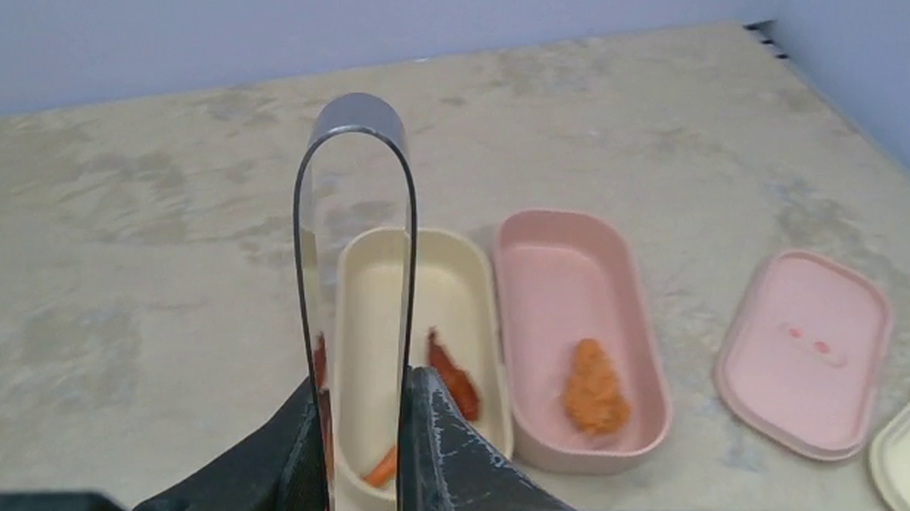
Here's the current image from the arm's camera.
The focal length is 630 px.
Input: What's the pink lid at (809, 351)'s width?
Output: About 108 mm.
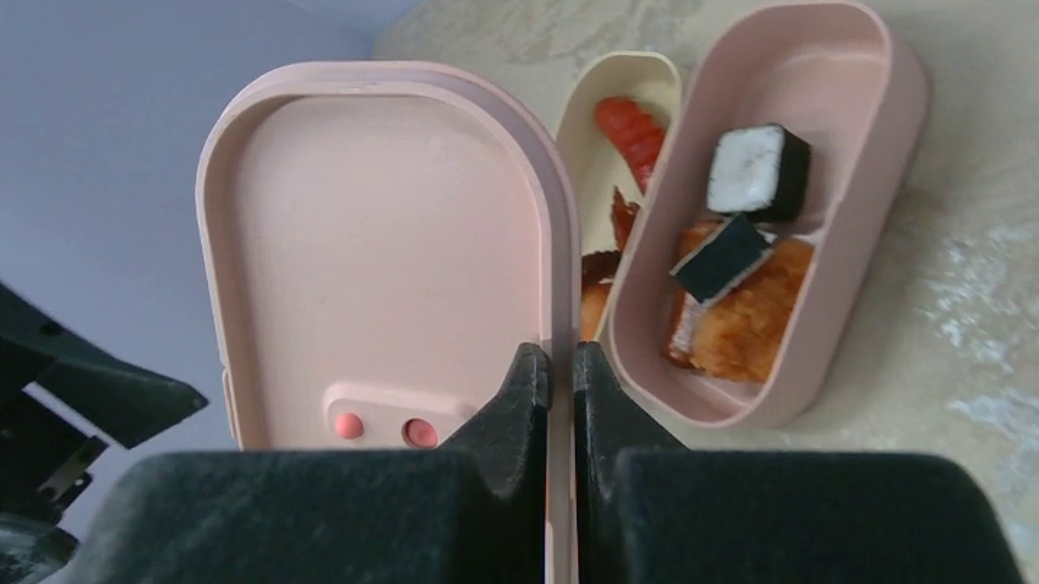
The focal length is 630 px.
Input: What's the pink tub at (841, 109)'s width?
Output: About 107 mm.
